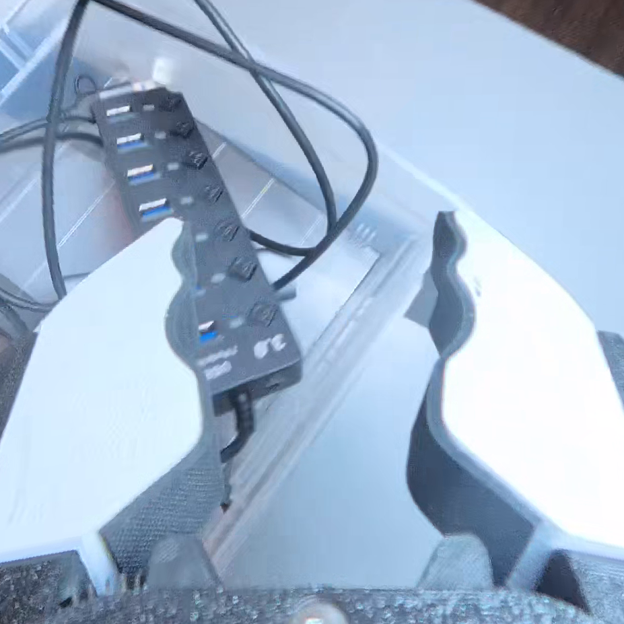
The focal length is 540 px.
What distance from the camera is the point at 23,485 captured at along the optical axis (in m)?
0.070

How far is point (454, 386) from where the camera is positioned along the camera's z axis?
0.082 meters

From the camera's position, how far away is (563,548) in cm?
6.4

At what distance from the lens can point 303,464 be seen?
29.6 centimetres

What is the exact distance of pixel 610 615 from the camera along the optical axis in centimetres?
5.8

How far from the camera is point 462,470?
71 millimetres

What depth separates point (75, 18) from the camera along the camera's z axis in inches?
8.64

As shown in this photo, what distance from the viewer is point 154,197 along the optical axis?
9.44 inches

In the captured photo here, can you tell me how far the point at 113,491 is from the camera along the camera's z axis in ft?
0.227

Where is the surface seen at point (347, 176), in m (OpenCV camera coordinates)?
(0.017, -0.065, 0.247)
